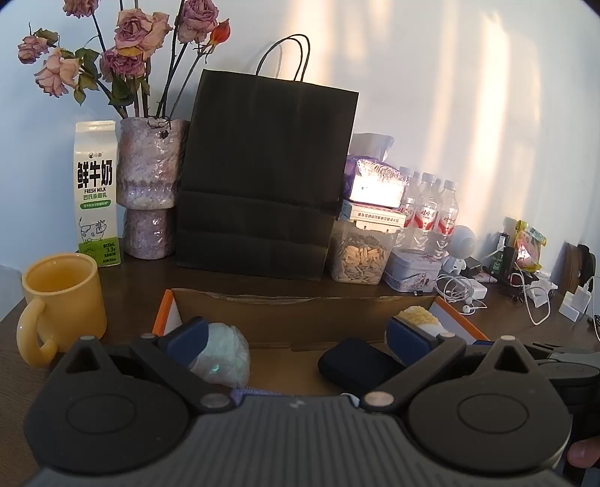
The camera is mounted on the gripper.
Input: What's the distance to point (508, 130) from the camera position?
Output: It's roughly 56.4 centimeters from the lens.
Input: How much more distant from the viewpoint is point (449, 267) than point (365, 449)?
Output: 57.6 centimeters more distance.
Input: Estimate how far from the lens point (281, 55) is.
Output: Estimated at 44.3 centimeters.
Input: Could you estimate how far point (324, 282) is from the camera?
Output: I'd estimate 49.3 centimeters.
